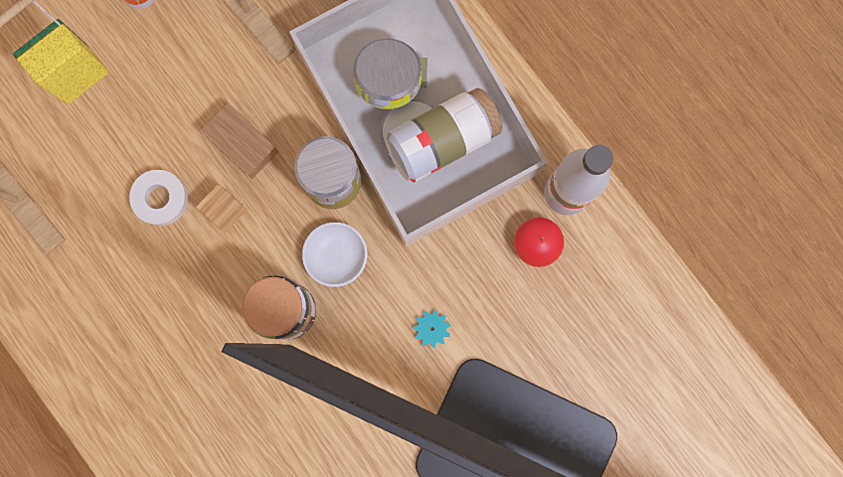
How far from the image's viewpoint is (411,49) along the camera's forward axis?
1.23 metres

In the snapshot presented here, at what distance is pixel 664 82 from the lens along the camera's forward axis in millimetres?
2126

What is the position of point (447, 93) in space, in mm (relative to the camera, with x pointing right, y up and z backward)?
(35, 190, -1289)

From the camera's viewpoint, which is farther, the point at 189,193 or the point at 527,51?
the point at 527,51

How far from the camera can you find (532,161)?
49.67 inches

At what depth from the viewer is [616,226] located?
1273 mm

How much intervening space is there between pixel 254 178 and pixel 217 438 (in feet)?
1.10

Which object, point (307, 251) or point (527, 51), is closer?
point (307, 251)

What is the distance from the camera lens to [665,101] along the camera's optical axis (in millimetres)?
2121

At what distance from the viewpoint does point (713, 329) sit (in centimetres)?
125.9

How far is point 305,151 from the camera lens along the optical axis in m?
1.17

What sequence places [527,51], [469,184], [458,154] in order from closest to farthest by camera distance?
[458,154] < [469,184] < [527,51]

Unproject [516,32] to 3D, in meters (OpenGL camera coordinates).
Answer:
(0.207, 0.449, -2.138)

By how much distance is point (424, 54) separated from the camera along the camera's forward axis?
4.249 ft

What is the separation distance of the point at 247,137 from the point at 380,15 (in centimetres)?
24.2

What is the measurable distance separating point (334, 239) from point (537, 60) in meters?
1.01

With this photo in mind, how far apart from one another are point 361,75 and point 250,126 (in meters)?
0.16
